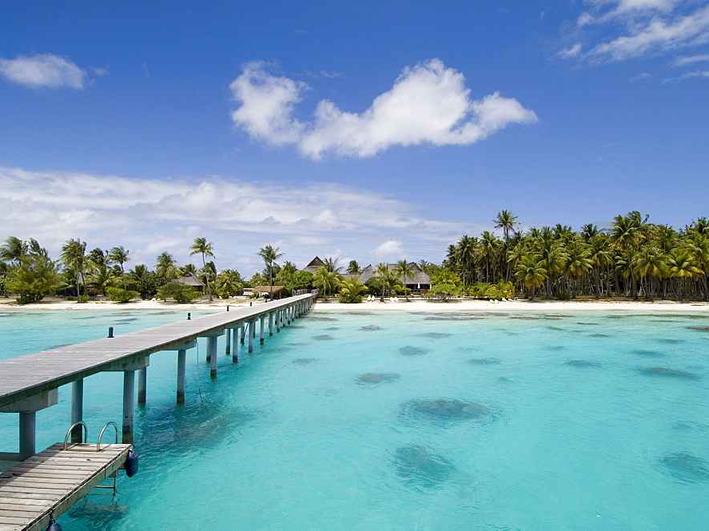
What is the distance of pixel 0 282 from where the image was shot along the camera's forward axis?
195 feet

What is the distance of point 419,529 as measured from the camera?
20.8 ft

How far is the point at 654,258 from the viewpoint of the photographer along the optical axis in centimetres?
4580

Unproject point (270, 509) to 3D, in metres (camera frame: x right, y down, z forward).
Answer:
(-1.27, 3.69, 6.81)

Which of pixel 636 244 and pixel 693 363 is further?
pixel 636 244

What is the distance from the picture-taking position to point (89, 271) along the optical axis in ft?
190

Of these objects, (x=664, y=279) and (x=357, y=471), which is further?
(x=664, y=279)

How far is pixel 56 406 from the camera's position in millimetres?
11874

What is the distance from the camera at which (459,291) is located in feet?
177

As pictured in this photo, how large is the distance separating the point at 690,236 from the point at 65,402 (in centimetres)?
6190

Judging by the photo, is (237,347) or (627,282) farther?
(627,282)

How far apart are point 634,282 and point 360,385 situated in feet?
158

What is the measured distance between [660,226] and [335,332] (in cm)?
5459

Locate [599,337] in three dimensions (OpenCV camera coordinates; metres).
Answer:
(13.32, 3.92, 24.75)

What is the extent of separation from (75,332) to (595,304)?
45.3 metres

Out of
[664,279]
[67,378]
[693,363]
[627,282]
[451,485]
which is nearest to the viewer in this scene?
[67,378]

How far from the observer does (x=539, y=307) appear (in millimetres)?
44246

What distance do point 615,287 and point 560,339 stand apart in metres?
45.5

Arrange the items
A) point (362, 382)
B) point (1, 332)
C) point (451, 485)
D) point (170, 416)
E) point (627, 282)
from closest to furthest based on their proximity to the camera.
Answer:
point (451, 485) < point (170, 416) < point (362, 382) < point (1, 332) < point (627, 282)

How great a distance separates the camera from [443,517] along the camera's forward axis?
21.8 ft

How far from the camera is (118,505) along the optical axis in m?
6.56

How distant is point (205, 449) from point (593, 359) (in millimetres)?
15904

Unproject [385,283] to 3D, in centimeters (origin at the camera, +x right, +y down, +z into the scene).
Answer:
(346, 207, 5051)
